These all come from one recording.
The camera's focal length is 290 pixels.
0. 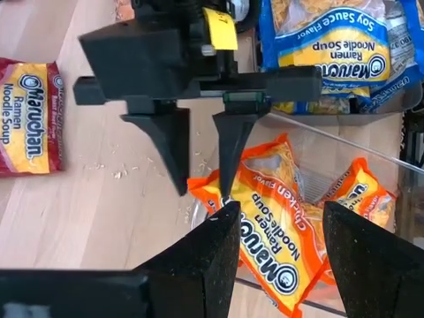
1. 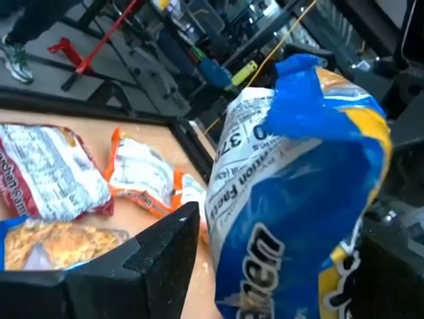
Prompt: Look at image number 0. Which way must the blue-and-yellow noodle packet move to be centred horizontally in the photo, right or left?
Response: left

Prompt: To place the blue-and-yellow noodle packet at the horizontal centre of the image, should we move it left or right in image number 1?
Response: left

